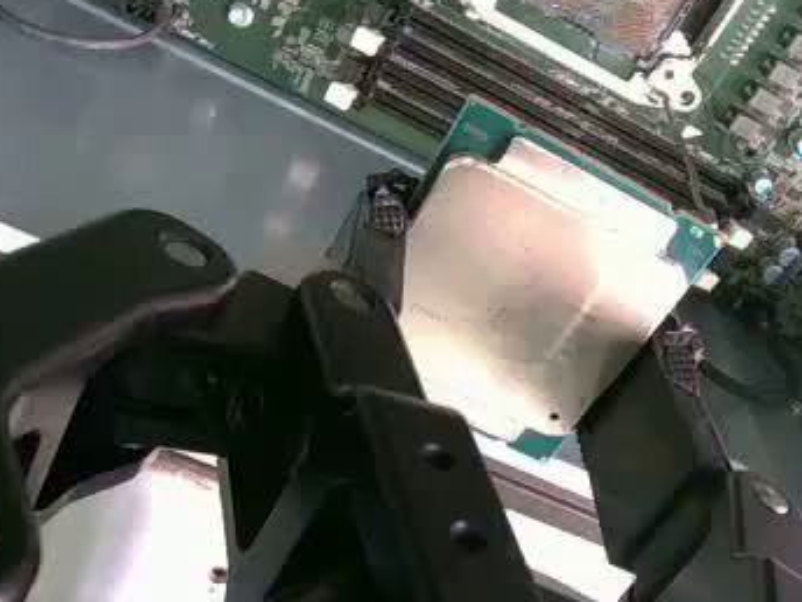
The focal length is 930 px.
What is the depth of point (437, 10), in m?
0.302
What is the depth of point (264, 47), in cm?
31.2
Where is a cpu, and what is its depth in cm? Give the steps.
Pixel: (509, 255)
Opposite edges: (409, 223), (634, 351)
Apparent span = √((634 - 409)² + (351 - 223)²) = 259 px
Real span ≈ 4.4 cm
Distance = focal length × real span / apparent span = 930 × 4.4 / 259 = 15.8 cm
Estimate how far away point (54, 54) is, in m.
0.268
